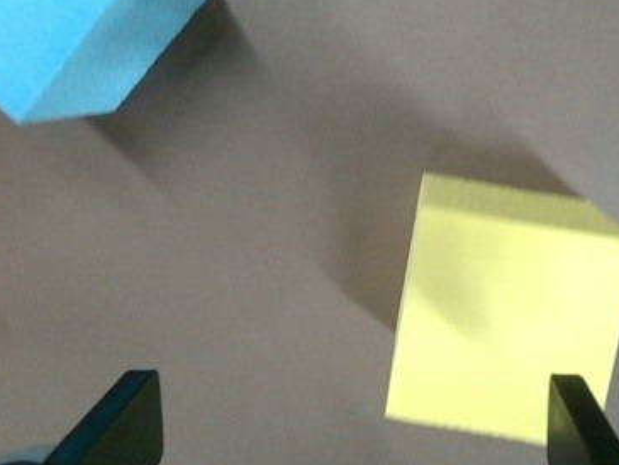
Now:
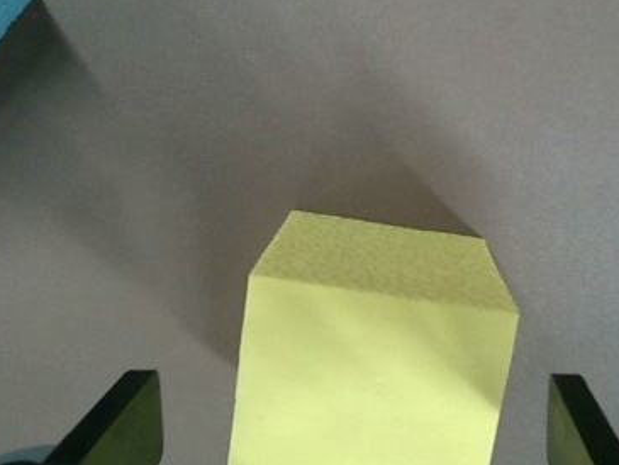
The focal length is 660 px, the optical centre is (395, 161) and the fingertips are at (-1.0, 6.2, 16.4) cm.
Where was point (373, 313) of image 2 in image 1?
[517, 240]
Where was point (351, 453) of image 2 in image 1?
[495, 358]
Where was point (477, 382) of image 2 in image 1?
[603, 303]
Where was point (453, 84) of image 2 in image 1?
[564, 69]
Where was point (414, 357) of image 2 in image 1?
[550, 278]
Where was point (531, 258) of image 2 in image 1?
out of view
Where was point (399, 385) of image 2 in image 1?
[537, 301]
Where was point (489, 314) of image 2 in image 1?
[615, 245]
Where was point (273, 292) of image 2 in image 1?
[437, 220]
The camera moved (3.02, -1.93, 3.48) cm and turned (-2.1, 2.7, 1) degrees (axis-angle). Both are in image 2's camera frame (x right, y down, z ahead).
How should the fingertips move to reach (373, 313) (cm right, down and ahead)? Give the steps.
Match in image 1: (517, 240)
Lens distortion: small
With the camera's turn undone = (517, 240) rotated by (2.1, -2.7, -1) degrees = (486, 213)
Parallax in x = 486 - 373 = 113 px
Pixels from centre = 486 - 395 = 91 px
Depth = (focal length * move right - pixels from centre * move ahead) / parallax = (660 * 3.02 - 91 * 3.48) / 113 = (1993.2 - 316.68) / 113 = 1676.52 / 113 = 14.8 cm
Right of the camera = (x - centre x) * depth / focal length = (373 - 395) * 14.8 / 660 = -0.5 cm
Down from the camera = (y - centre y) * depth / focal length = (313 - 161) * 14.8 / 660 = 3.4 cm
Offset = (right, down, depth) - fingertips = (-0.5, 3.4, 14.8) - (-1.0, 6.2, 16.4) = (0.5, -2.8, -1.6) cm
Between the fingers? no
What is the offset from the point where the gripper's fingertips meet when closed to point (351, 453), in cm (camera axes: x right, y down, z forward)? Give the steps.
Match in image 1: (495, 358)
Lens distortion: small
With the camera's turn undone = (495, 358) rotated by (2.1, -2.7, -1) degrees = (466, 329)
Parallax in y = 329 - 453 = -124 px
Pixels from centre = 329 - 161 = 168 px
Depth = (focal length * move down - pixels from centre * move ahead) / parallax = (660 * (-1.93) - 168 * 3.48) / (-124) = (-1273.8 - 584.64) / (-124) = -1858.44 / (-124) = 15.0 cm
Right of the camera = (x - centre x) * depth / focal length = (351 - 395) * 15.0 / 660 = -1.0 cm
Down from the camera = (y - centre y) * depth / focal length = (453 - 161) * 15.0 / 660 = 6.6 cm
Offset = (right, down, depth) - fingertips = (-1.0, 6.6, 15.0) - (-1.0, 6.2, 16.4) = (0.0, 0.4, -1.4) cm
Between the fingers? yes
